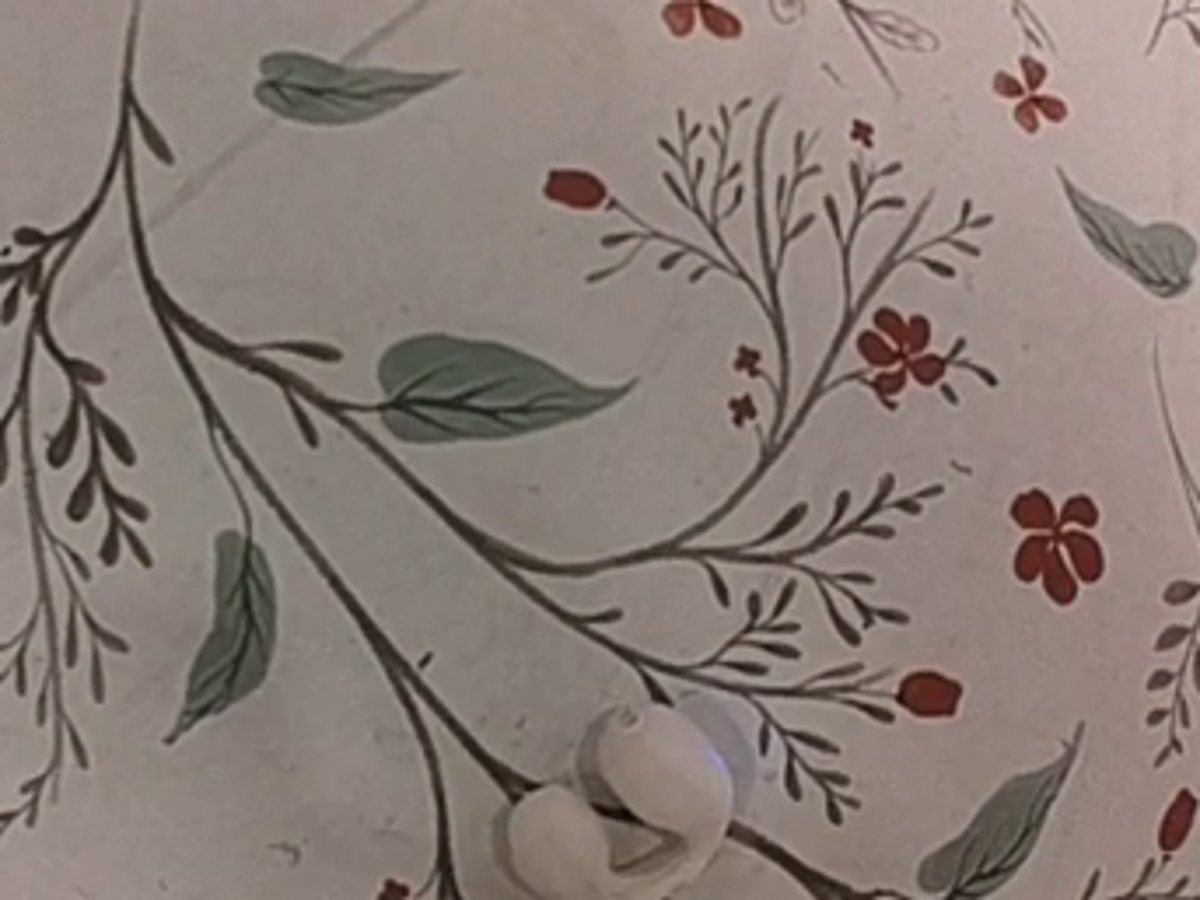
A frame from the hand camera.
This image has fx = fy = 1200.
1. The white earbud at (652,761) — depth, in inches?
~5.6 in
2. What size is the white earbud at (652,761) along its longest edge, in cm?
~2.8 cm
